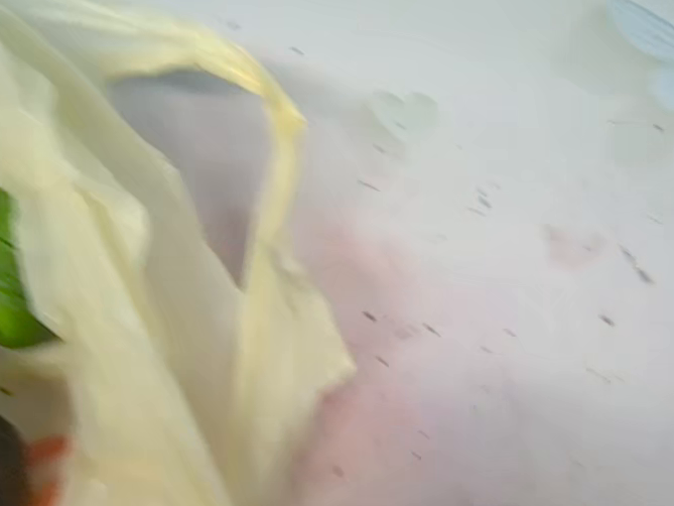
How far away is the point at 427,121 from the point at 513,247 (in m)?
0.08

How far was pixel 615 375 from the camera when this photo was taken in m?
0.29

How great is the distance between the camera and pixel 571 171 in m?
0.36

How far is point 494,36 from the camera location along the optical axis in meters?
0.40

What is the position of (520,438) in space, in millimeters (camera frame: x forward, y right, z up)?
(269, 75, -71)

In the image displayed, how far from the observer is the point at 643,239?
0.34m

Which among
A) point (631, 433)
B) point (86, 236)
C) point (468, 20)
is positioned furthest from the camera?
point (468, 20)

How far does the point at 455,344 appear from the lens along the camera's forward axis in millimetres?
290

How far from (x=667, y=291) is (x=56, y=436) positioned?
27.5 centimetres

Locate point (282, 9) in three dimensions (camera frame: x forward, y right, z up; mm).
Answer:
(392, -29, 116)

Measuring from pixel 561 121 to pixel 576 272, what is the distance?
89 millimetres

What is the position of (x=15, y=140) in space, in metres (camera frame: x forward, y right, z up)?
(0.169, -0.077, 0.024)

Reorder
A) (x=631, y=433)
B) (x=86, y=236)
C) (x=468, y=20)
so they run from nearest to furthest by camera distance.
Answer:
(x=86, y=236)
(x=631, y=433)
(x=468, y=20)

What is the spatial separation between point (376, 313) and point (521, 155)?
0.12m

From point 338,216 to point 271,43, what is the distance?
0.351 feet

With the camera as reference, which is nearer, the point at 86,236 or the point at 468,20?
the point at 86,236

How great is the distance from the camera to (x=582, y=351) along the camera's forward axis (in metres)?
0.30

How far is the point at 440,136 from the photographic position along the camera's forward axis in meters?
0.36

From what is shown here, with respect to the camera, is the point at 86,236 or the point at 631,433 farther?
the point at 631,433

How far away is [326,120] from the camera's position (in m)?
0.35

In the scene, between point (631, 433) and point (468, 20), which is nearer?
point (631, 433)

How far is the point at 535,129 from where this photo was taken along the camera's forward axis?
369 mm
